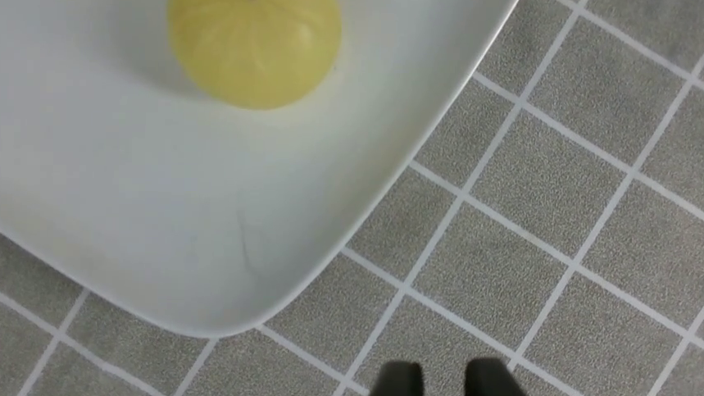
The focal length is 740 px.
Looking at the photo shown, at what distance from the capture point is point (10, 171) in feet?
0.908

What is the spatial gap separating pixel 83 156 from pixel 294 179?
0.076 meters

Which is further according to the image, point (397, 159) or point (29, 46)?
point (29, 46)

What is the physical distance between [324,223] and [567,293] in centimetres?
9.3

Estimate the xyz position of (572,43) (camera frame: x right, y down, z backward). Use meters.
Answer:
(0.082, -0.057, -0.274)

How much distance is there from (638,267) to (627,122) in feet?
0.177

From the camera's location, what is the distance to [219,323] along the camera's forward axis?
262mm

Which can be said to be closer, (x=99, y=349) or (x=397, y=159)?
(x=397, y=159)

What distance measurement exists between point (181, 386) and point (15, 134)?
0.355 ft

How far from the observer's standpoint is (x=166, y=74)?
278mm

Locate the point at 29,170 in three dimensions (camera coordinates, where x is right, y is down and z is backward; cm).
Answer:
(-11.4, -1.0, -27.7)

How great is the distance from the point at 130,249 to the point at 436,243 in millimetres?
110

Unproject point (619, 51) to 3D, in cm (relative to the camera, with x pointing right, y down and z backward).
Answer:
(9.9, -5.5, -27.2)

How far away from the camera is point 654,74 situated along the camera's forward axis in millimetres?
271

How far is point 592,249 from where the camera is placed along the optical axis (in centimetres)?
26.8

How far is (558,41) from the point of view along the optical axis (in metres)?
0.274

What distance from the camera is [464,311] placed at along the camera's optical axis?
0.270m

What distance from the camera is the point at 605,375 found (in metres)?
0.265

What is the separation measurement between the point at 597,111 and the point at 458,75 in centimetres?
5.7

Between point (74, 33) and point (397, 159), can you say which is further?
point (74, 33)

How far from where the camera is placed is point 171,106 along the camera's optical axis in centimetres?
27.7
